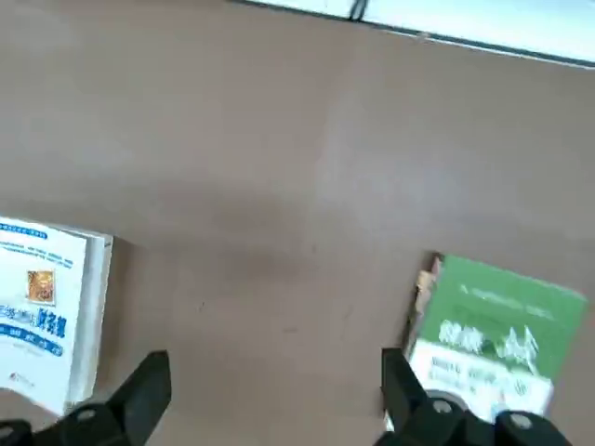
The physical width of the green book @ [496, 329] comes out to 18 centimeters.
